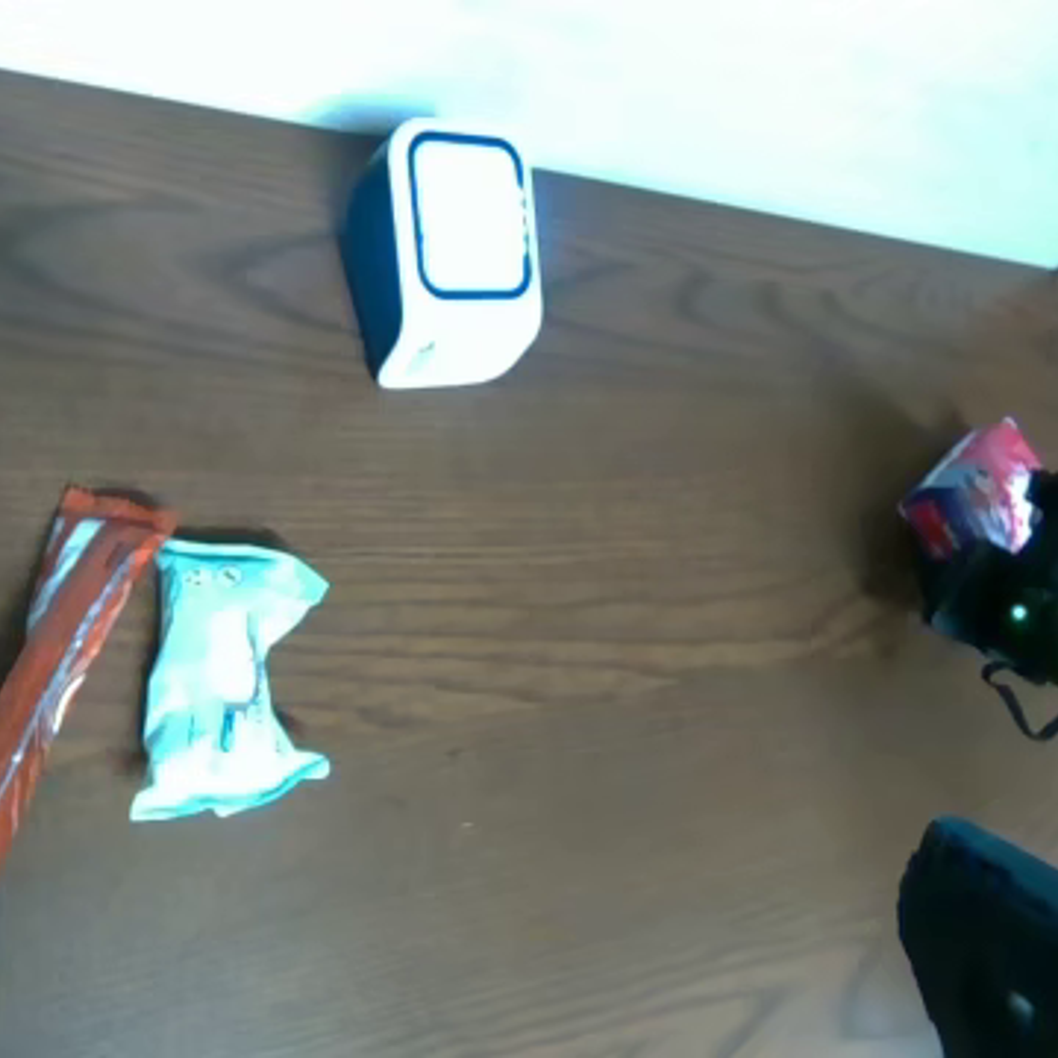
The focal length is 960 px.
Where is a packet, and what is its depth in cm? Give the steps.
Position in the image: (242, 589)
Endpoints: (228, 811), (243, 544)
Size in pixels = sqrt((243 - 228)^2 + (811 - 544)^2) = 267 px
True size: about 11.6 cm
Depth = focal length * true size / size in pixels = 960 * 11.6 / 267 = 41.7 cm
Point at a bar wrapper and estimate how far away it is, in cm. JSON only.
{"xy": [968, 509], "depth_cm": 63.1}
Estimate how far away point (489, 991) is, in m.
0.461
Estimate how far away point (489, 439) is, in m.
0.558
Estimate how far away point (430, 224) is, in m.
0.482
